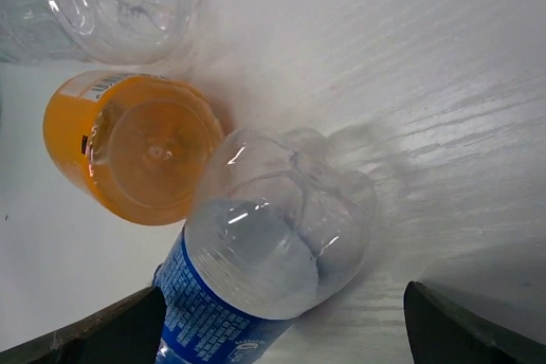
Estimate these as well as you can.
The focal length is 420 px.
To make the blue-labelled bottle near [254, 272] bump the orange bottle near [131, 143] by a sideways shove, should the shove go rightward or leftward, as the camera sees it?

leftward

With a barrier placed midway between the blue-labelled bottle near [254, 272] and the orange bottle near [131, 143], which side of it in the image, right or left, would the arm reach to grab the orange bottle near [131, 143]?

left

In pixel coordinates where y counts downward from the top row, which of the blue-labelled bottle near [254, 272] or the orange bottle near [131, 143] has the larger y value?

the blue-labelled bottle

